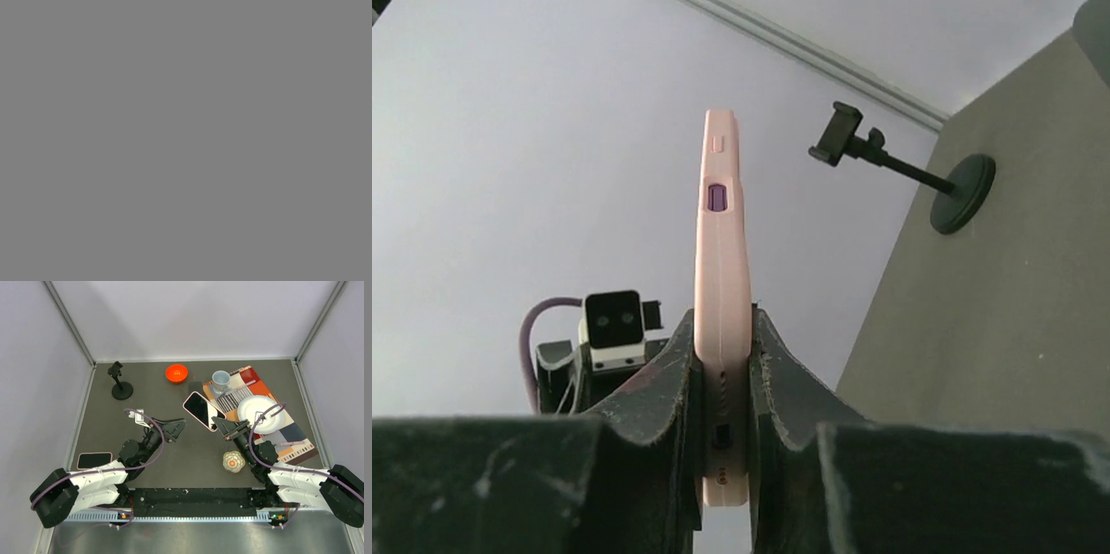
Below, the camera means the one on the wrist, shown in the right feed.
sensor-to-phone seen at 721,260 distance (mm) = 118
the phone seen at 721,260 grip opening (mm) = 12
